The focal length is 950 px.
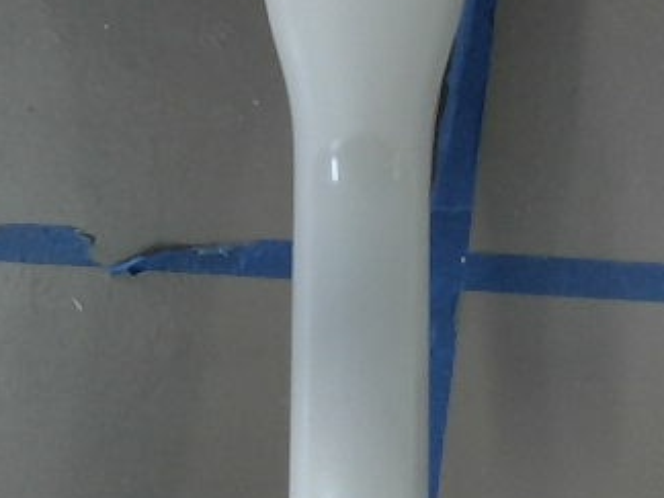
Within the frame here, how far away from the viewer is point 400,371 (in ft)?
0.523

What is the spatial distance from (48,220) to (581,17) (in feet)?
0.425

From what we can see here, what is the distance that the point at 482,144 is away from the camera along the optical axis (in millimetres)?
215

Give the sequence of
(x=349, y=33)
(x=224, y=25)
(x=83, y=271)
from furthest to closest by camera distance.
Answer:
(x=83, y=271) > (x=224, y=25) > (x=349, y=33)

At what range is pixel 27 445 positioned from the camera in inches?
9.58

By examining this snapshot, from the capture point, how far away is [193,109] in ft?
0.695

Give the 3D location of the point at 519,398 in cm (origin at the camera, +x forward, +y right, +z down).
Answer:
(23.9, 4.6, 3.7)

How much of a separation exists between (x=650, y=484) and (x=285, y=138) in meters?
0.130

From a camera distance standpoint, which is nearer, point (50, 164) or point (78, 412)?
point (50, 164)

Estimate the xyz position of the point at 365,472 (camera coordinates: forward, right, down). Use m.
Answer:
(0.159, 0.005, 0.037)

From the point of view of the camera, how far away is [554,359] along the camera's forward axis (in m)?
0.235

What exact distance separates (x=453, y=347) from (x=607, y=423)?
1.75 inches

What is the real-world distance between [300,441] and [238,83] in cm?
8.5

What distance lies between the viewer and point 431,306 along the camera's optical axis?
0.752 feet

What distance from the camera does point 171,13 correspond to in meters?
0.204

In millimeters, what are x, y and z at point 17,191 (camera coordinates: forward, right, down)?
(218, -73, -13)

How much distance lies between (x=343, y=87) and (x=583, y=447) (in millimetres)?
134

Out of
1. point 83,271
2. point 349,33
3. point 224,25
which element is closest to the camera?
point 349,33

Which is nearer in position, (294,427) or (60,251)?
(294,427)

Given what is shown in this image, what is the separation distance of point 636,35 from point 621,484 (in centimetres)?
11.5

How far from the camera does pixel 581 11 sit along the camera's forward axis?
205mm

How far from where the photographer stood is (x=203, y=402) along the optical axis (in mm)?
239
